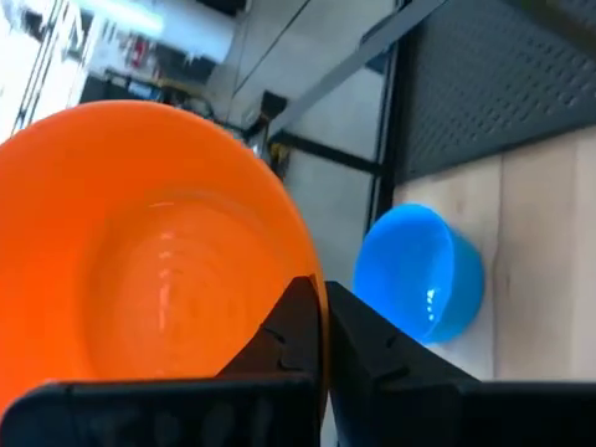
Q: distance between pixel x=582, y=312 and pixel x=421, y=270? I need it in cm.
13.8 cm.

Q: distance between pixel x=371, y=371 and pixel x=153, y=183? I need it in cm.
9.8 cm.

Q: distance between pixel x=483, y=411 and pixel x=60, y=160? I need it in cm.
12.7 cm.

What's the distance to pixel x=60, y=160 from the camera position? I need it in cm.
12.0 cm.

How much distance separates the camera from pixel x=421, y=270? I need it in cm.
36.7 cm.

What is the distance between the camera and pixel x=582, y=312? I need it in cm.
24.3 cm.

